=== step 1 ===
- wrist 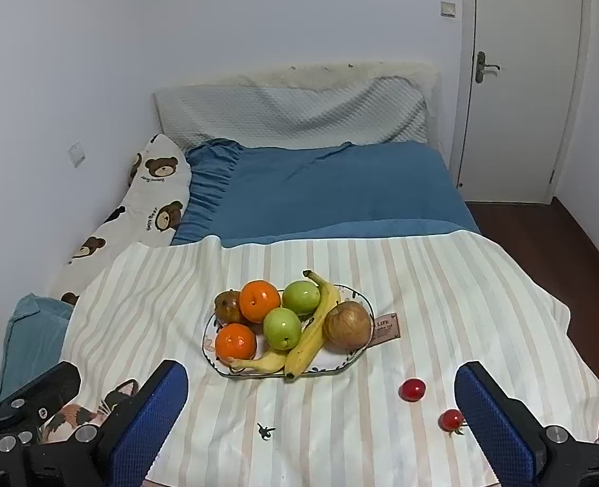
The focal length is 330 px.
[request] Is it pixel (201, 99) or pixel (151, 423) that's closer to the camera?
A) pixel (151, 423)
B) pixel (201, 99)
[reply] A
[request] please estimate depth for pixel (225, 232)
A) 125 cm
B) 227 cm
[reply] A
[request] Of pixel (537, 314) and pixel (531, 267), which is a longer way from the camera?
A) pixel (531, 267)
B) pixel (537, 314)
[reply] A
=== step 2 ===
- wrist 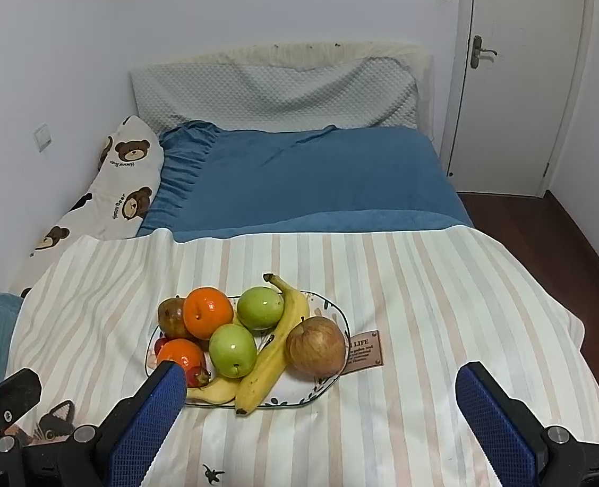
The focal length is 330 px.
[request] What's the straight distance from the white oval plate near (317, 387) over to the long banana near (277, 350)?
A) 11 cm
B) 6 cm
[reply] B
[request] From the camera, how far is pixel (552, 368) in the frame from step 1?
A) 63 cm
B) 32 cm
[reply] B
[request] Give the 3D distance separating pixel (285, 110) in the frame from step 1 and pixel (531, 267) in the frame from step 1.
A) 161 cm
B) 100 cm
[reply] A
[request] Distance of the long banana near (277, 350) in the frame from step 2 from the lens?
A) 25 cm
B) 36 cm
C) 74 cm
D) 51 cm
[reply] B
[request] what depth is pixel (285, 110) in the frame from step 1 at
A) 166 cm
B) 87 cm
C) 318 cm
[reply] A
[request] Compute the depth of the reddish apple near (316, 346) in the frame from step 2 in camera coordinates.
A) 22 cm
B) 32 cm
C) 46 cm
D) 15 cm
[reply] B
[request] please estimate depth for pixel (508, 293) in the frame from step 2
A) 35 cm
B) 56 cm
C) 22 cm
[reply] A
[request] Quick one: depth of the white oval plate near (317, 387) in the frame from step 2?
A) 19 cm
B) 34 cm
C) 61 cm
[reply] B
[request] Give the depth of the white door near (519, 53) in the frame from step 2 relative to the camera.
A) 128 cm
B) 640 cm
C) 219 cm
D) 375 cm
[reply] A
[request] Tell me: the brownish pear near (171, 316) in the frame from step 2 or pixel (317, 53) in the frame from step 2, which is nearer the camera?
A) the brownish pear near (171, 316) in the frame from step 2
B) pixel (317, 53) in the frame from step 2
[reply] A
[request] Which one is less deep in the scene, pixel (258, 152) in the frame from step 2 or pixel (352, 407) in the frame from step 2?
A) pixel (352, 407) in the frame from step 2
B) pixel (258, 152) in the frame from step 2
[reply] A
